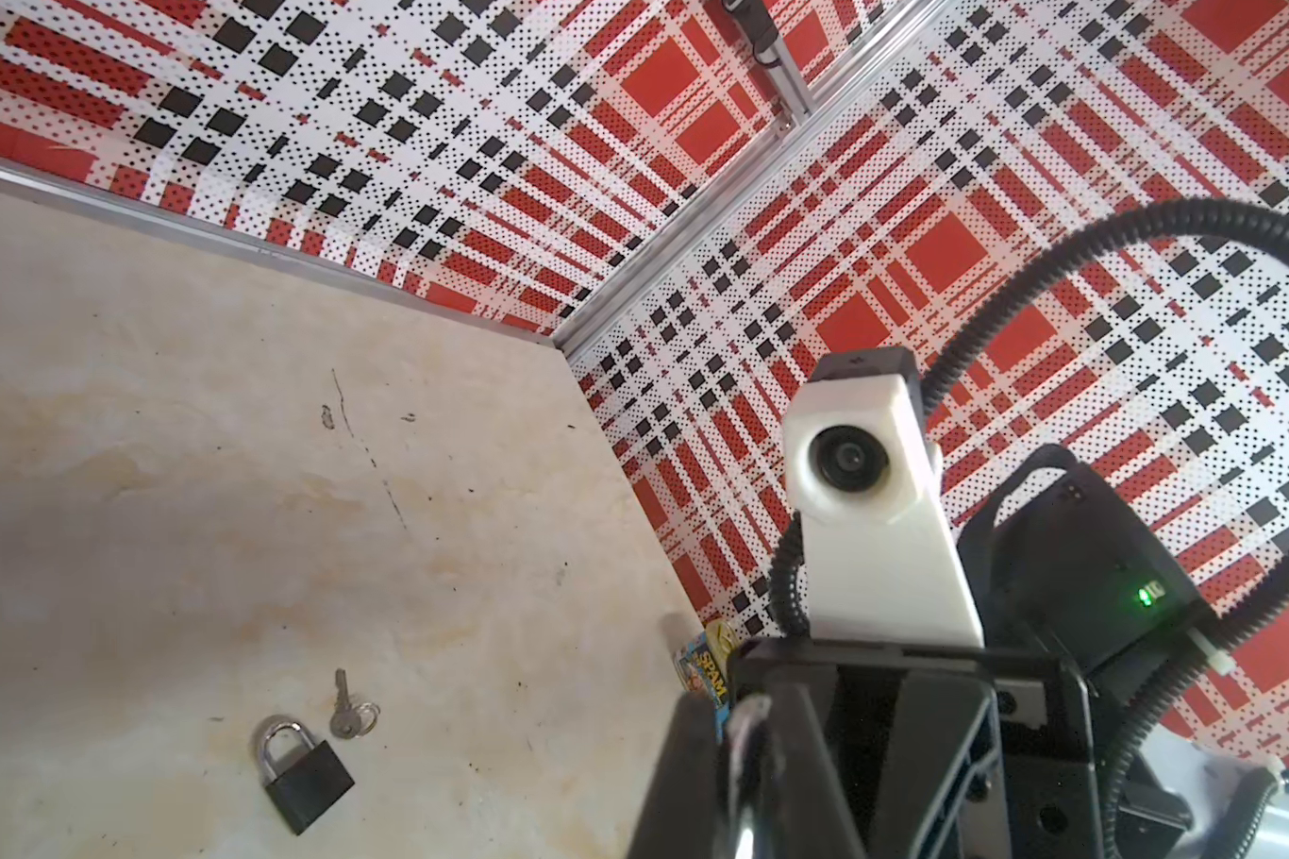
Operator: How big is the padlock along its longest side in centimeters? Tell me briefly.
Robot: Around 5.3 centimetres long.
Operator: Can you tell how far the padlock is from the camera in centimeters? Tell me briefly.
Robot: Approximately 32.7 centimetres.
